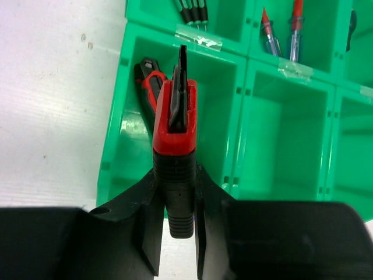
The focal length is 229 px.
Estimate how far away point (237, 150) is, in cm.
22.0
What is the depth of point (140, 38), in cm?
19.6
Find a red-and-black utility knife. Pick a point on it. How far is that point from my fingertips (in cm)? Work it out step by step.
Where the fingertips would meet: pixel (179, 168), depth ≈ 14.9 cm
Red-and-black utility knife: pixel (174, 114), depth ≈ 8.6 cm
Forward = object depth - fingertip depth = 8.6 - 14.9 = -6.3 cm
Right of the fingertips ≈ 0.1 cm
Down from the fingertips ≈ -2.7 cm
Straight-line distance = sqrt(forward^2 + right^2 + down^2) = sqrt((-6.3)^2 + 0.1^2 + (-2.7)^2) = 6.9 cm
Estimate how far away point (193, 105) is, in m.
0.093
